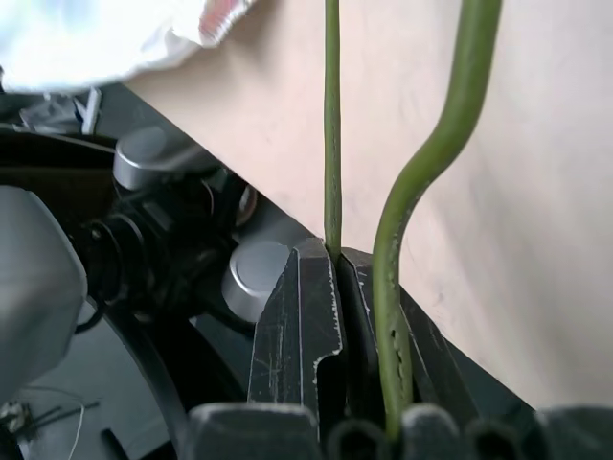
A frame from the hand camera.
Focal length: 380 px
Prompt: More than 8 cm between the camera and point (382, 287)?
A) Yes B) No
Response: B

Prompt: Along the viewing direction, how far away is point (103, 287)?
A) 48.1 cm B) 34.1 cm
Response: B

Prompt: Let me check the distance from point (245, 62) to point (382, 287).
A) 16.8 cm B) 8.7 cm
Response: A

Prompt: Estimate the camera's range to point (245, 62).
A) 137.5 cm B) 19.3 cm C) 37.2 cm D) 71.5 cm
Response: B

